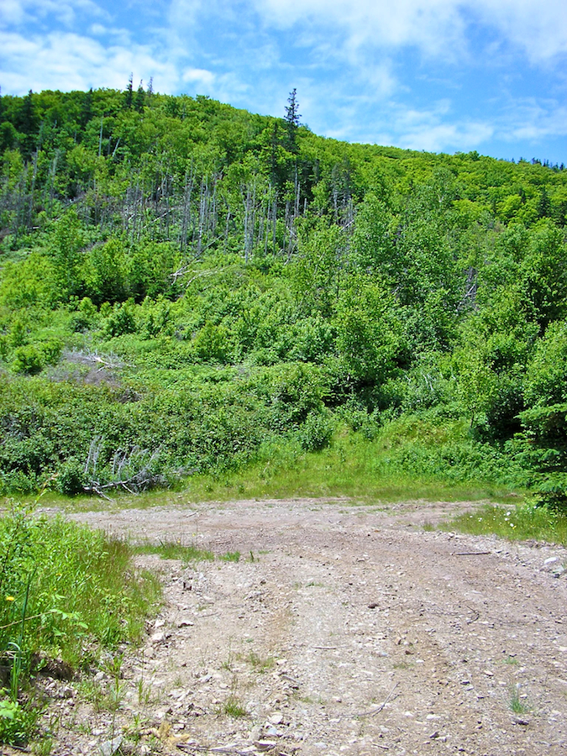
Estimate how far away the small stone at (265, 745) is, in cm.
399.2
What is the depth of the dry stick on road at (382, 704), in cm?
455.1
